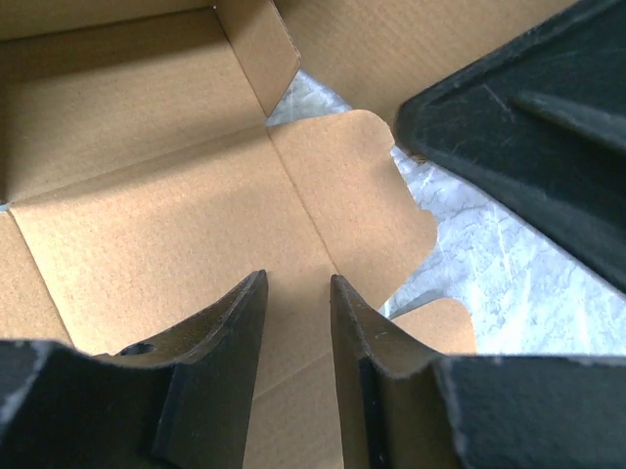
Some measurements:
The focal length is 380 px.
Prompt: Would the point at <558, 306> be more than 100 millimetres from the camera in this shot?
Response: Yes.

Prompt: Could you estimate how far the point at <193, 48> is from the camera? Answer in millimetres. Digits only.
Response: 164

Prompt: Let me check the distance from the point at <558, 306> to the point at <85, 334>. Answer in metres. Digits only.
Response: 0.228

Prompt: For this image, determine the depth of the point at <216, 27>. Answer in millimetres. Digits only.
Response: 170

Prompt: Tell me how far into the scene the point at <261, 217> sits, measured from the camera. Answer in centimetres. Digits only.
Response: 16.0

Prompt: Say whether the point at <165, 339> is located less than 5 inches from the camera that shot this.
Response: Yes.

